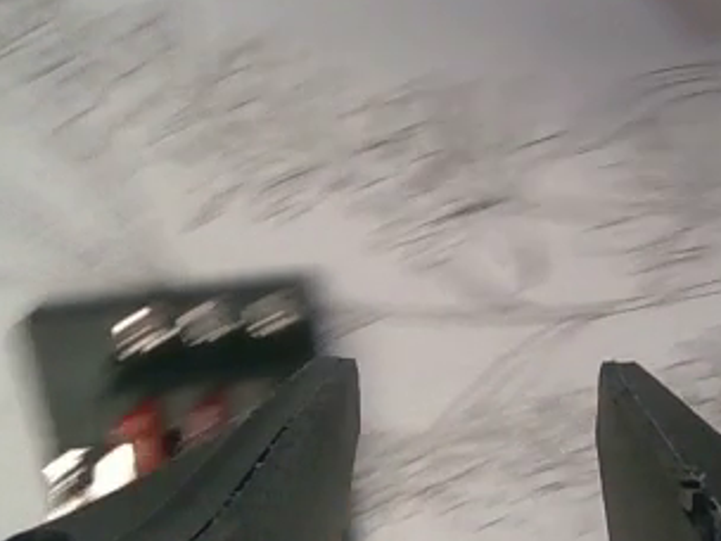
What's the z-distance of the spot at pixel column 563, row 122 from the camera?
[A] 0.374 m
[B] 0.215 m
B
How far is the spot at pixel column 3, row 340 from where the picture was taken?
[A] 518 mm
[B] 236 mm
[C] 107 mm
B
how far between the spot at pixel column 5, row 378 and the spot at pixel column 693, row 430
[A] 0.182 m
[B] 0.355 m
A
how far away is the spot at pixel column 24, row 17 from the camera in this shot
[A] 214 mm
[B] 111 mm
A
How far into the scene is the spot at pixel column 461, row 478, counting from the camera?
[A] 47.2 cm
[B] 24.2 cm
B
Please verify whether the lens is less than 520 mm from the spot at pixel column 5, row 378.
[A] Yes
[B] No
A
